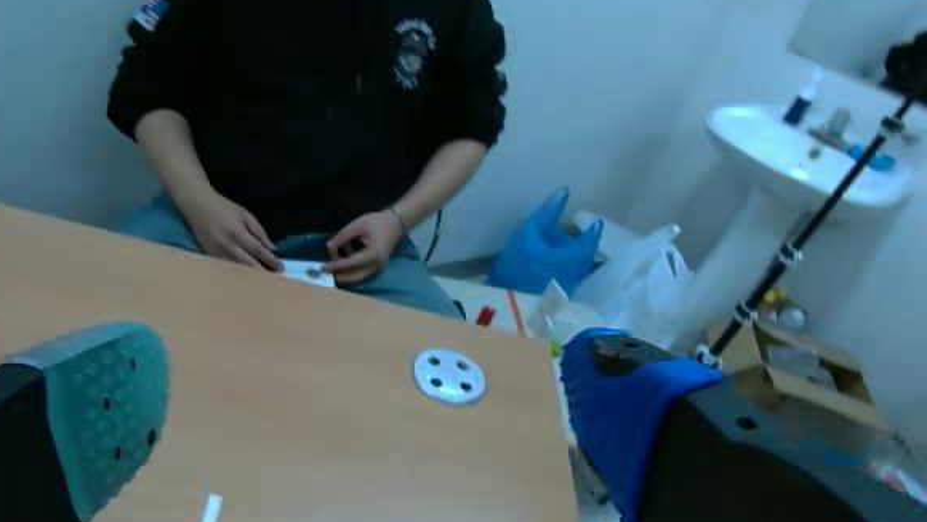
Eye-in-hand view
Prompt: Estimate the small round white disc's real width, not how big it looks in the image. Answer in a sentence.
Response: The small round white disc has a width of 73 mm.

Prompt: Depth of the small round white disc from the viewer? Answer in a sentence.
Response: Seen from the camera, the small round white disc lies at a depth of 608 mm.

